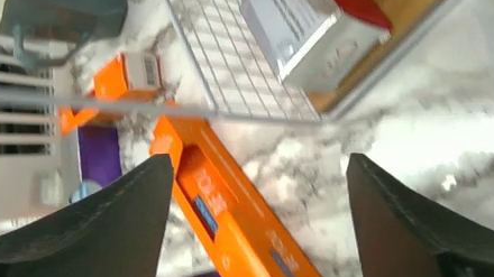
1. Hey, if the robot just pushed the gripper straight forward, would it end up more than 1 centimeter off from the Ice Mint box @ [313, 20]? Answer yes or no.
Yes
2. Where the orange box @ [264, 267] currently is, that's where the Ice Mint box @ [313, 20] should go; what's the move in the camera's left/right, up/down and forward/back directions? [centimeters]
left: 2.3, then down: 12.7, then forward: 4.6
